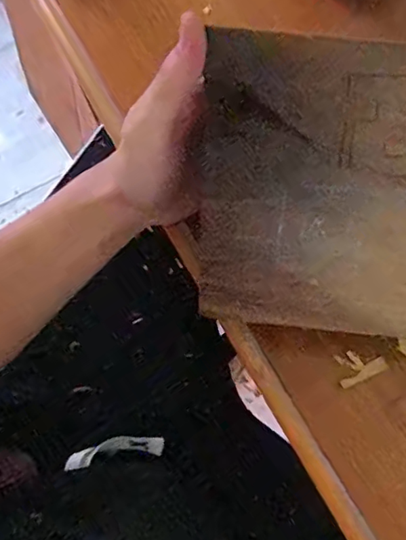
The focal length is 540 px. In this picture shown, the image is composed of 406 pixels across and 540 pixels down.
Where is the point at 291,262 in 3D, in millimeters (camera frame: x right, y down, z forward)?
(45, -4, 265)

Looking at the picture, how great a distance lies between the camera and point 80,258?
1.084ft

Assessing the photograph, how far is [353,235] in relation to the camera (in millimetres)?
257

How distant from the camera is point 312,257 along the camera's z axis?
0.864 ft

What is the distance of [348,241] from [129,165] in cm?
11.8

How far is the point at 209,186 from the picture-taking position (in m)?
0.262

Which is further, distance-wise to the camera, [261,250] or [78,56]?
[78,56]

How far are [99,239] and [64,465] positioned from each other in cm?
19.0

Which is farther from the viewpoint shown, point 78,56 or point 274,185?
point 78,56

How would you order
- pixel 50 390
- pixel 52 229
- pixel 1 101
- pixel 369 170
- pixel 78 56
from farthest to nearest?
pixel 1 101 → pixel 78 56 → pixel 50 390 → pixel 52 229 → pixel 369 170

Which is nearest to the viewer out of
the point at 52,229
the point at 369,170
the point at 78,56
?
the point at 369,170

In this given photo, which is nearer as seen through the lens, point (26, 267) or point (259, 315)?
point (259, 315)

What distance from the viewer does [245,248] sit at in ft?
0.871

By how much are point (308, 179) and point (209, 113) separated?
0.185 ft

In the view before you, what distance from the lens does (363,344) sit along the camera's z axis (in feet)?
1.008

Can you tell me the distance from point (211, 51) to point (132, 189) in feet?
0.296

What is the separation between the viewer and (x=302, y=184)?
0.250 m

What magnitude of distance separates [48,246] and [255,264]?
0.423ft

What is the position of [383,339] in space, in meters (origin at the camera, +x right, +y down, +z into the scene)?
(0.108, 0.041, 0.308)

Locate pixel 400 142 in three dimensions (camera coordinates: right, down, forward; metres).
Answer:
(0.091, -0.058, 0.235)

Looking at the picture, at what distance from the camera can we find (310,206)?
254 millimetres

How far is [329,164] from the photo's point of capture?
24.4cm

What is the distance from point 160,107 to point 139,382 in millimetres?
267
